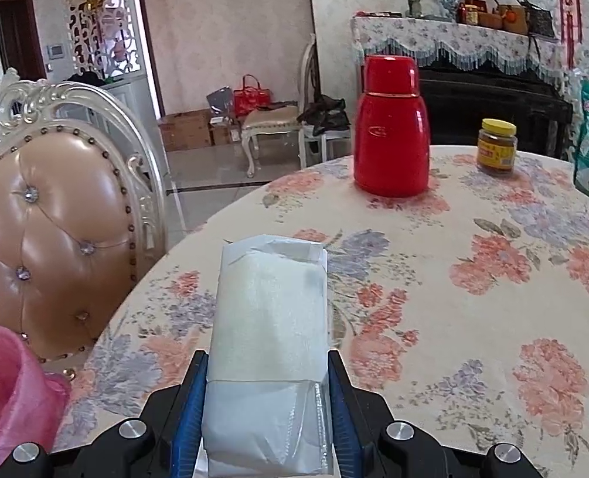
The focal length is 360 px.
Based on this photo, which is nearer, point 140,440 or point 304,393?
point 140,440

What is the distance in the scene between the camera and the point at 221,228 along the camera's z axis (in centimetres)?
54.0

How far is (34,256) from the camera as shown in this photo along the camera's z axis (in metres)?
0.453

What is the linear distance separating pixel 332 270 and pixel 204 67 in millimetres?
3902

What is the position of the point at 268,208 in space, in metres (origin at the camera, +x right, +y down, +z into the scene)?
(-0.041, -0.049, 0.585)

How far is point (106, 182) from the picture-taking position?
0.505m

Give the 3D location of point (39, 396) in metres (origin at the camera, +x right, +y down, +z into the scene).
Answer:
(-0.238, 0.143, 0.252)

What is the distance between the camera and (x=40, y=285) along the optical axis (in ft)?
1.535

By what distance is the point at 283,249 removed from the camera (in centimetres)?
13.7

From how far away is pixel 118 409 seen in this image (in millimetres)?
267

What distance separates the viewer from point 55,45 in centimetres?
240.3

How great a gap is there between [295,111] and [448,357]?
2827mm

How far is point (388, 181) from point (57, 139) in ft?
1.779

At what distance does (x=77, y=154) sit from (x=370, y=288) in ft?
1.530

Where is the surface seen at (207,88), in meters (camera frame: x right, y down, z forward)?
(-0.949, -1.716, 3.755)

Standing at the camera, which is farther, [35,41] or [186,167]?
[186,167]

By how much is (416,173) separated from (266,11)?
3620mm

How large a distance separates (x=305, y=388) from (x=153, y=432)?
0.046m

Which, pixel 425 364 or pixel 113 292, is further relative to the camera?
pixel 113 292

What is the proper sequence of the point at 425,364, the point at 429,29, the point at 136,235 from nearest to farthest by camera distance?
1. the point at 425,364
2. the point at 136,235
3. the point at 429,29

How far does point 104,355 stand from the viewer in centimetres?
32.4

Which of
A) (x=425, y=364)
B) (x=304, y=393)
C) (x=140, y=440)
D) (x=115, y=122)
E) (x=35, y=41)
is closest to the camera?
(x=140, y=440)

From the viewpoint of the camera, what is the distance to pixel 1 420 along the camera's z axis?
0.648 feet
